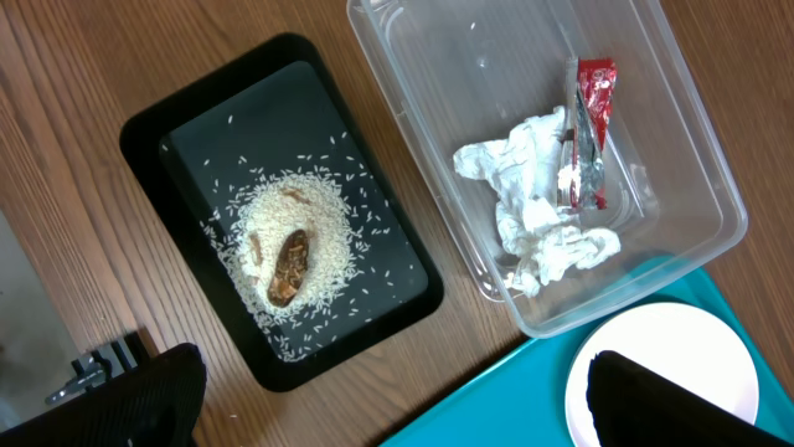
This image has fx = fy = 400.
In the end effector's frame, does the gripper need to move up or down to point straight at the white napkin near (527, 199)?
Down.
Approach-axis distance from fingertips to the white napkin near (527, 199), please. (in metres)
Approximately 0.241 m.
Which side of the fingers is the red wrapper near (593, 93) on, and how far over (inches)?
6.4 in right.
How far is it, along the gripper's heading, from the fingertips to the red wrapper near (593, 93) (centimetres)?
Approximately 27.9 cm.
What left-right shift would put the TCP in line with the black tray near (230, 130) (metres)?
0.155 m left.
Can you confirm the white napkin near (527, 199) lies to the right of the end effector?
Yes.
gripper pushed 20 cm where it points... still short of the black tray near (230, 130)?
Yes.
